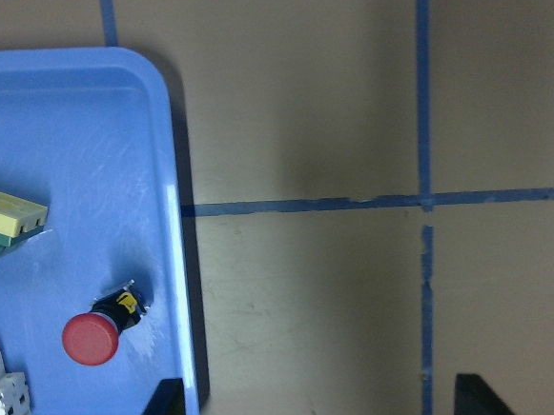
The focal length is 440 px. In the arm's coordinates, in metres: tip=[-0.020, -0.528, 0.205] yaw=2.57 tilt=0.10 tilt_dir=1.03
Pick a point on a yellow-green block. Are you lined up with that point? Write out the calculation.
Yellow-green block: at (3, 213)
Going straight down, the gripper lands at: (295, 243)
Offset right in the picture: about -0.213 m
Offset up in the picture: about 0.037 m
Picture right, in the arm's axes = (cos(yaw), sin(yaw)) = (cos(2.57), sin(2.57)) = (-0.841, 0.541)
Picture up, in the arm's axes = (-sin(yaw), cos(yaw)) = (-0.541, -0.841)
Move = offset right * picture right + offset up * picture up = -0.213 * (-0.841, 0.541) + 0.037 * (-0.541, -0.841) = (0.159, -0.146) m
Goal = tip + move = (-0.020, -0.528) + (0.159, -0.146) = (0.139, -0.674) m
Distance to move = sqrt(0.159^2 + (-0.146)^2) = 0.216 m
Lined up (within 0.02 m)? 0.216 >= 0.02, so no
